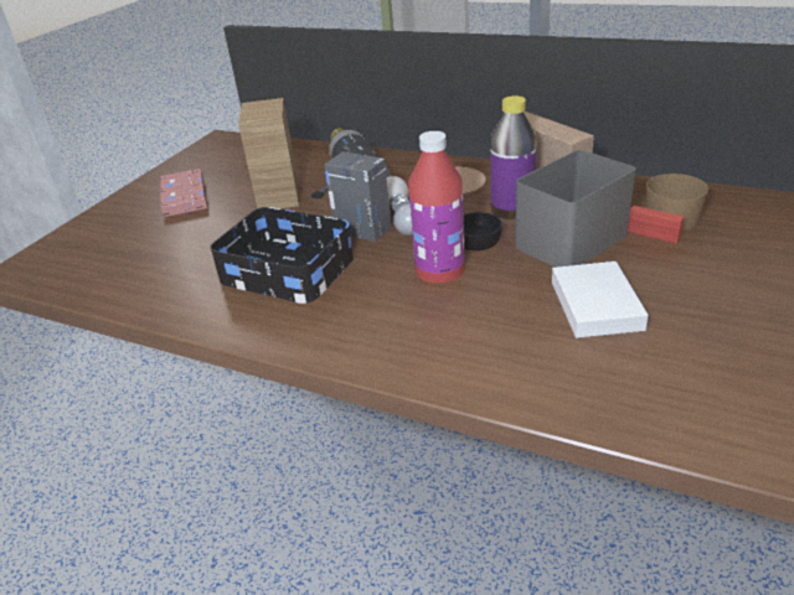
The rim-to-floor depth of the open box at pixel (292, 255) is 0.052 m.
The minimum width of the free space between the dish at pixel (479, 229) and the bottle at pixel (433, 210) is 0.021 m.
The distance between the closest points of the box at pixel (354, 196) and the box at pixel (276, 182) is 0.102 m.
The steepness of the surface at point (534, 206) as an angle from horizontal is 90°.
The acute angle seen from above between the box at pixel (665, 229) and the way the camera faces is 51°.
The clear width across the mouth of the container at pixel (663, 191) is 0.075 m.
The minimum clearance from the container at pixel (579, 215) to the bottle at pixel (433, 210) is 0.079 m.
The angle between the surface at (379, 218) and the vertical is 1°.
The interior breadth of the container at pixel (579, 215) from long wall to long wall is 0.091 m.
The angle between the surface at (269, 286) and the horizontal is 90°.
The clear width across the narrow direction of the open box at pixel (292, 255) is 0.121 m.
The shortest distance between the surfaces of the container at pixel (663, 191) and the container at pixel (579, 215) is 0.038 m.
